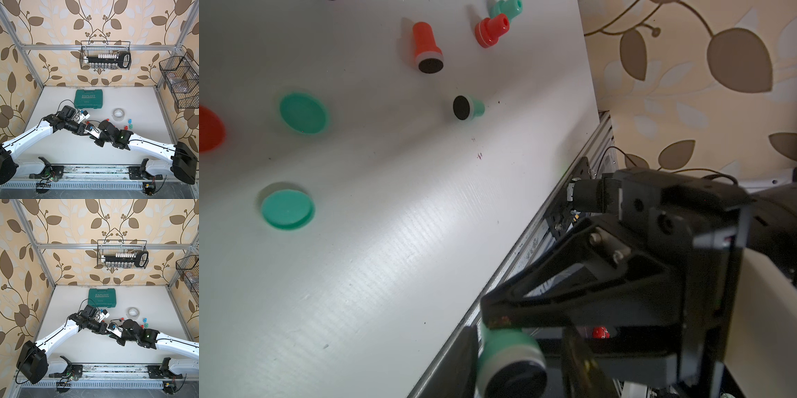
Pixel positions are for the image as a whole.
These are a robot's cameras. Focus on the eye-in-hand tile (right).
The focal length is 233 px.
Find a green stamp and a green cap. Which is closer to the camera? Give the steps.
Green stamp: at (511, 363), depth ≈ 8.6 cm
Green cap: at (288, 210), depth ≈ 16.0 cm
Compare the depths: 8.6 < 16.0
Closer to the camera: green stamp
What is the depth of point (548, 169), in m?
0.417
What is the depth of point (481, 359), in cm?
8.9
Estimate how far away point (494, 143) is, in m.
0.310
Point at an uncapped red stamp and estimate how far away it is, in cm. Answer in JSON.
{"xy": [428, 46], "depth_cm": 21.3}
